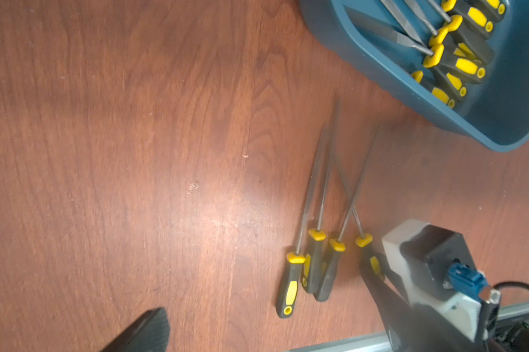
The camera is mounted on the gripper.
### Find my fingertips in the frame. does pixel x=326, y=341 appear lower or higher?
In the frame, pixel x=326, y=341 appears lower than the fingertips.

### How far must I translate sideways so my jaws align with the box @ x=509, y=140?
Best guess: 7.7 inches to the right.

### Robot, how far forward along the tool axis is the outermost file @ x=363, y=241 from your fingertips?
It's 5.9 inches.

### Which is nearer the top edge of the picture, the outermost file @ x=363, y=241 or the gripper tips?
The outermost file @ x=363, y=241 is nearer the top of the picture than the gripper tips.

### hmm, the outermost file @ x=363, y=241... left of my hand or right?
Looks like right.

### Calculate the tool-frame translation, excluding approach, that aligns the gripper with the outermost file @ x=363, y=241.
Shift 3.0 inches to the right and 4.1 inches down.

